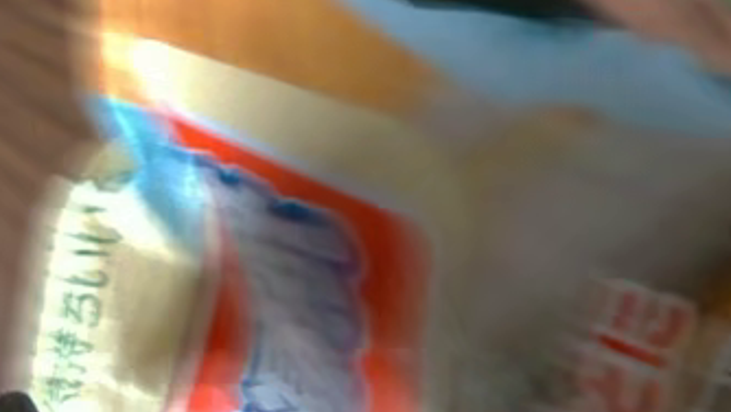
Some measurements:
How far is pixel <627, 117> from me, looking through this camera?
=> 9.6 centimetres.
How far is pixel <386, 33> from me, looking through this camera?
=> 11.3 centimetres.
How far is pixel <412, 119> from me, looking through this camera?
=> 11.2 centimetres.
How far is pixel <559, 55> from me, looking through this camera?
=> 9.9 centimetres.
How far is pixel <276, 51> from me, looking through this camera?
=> 12.3 centimetres.
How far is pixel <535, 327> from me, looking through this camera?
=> 10.5 centimetres.
